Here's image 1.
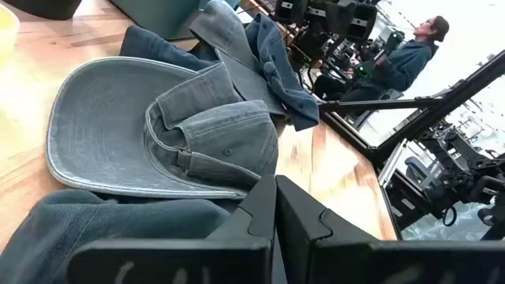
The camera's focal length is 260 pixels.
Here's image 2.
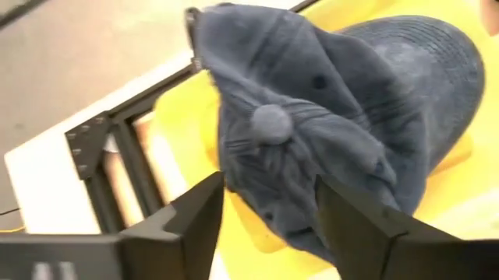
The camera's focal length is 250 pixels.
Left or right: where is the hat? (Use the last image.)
right

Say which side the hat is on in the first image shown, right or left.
left

